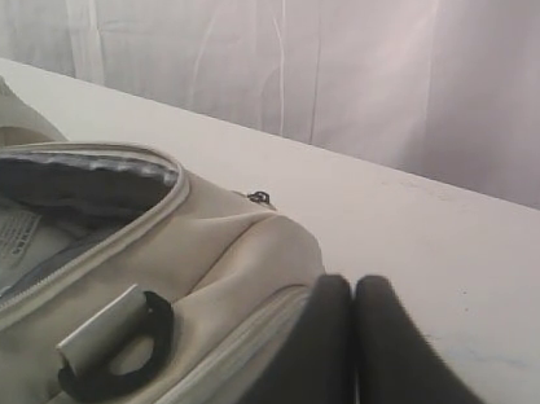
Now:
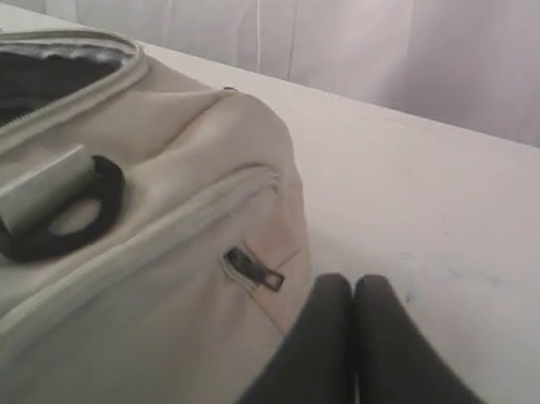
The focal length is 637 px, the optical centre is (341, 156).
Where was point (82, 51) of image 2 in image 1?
[127, 164]
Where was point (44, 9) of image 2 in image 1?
[73, 72]
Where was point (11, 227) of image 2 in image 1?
[76, 369]
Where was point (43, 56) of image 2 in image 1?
[91, 167]
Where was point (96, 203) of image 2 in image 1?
[150, 340]
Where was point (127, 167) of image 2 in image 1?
[175, 301]
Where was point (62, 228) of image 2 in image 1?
[121, 367]
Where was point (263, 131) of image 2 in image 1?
[296, 251]
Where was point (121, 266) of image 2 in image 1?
out of view
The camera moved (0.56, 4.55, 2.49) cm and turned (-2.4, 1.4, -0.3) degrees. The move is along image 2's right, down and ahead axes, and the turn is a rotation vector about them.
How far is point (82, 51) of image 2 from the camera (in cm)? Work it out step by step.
In image 1: (127, 164)
Lens distortion: small
With the camera's turn undone = (127, 164) rotated by (2.4, -1.4, 0.3) degrees = (109, 136)
Shift in y = 136 − 51 = 85 px
Pixels from centre = 136 − 156 = -20 px
Depth = (focal length × move down − pixels from centre × move ahead) / shift = (637 × 4.55 − (-20) × 2.49) / 85 = (2898.35 − (-49.8)) / 85 = 2948.15 / 85 = 34.7 cm
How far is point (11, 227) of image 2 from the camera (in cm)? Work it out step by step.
In image 1: (76, 369)
Lens distortion: small
With the camera's turn undone = (76, 369) rotated by (2.4, -1.4, 0.3) degrees = (60, 340)
Shift in y = 340 − 227 = 113 px
Pixels from centre = 340 − 156 = 184 px
Depth = (focal length × move down − pixels from centre × move ahead) / shift = (637 × 4.55 − 184 × 2.49) / 113 = (2898.35 − 458.16) / 113 = 2440.19 / 113 = 21.6 cm
